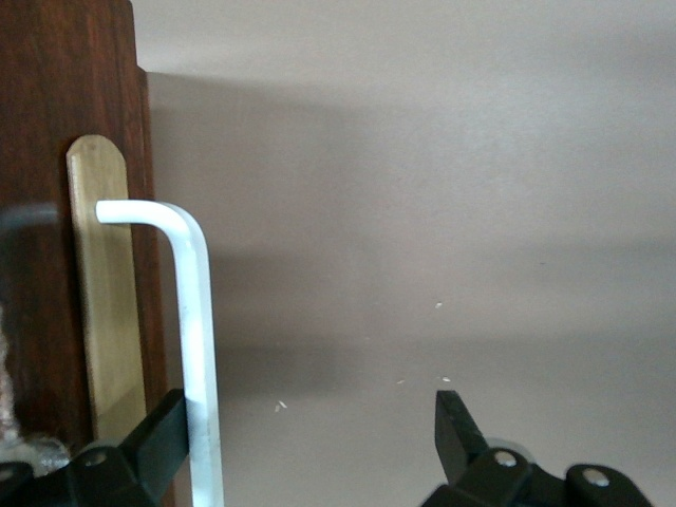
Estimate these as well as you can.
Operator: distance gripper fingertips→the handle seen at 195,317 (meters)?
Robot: The gap is 0.064 meters.
